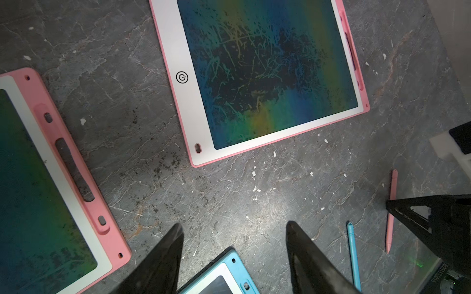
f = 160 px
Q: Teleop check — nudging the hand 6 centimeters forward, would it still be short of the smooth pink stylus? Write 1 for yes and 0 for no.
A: 1
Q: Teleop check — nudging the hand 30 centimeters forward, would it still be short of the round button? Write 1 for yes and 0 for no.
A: 0
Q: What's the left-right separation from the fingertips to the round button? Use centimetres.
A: 5.8 centimeters to the left
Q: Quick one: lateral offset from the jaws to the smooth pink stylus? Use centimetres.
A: 25.6 centimeters to the right
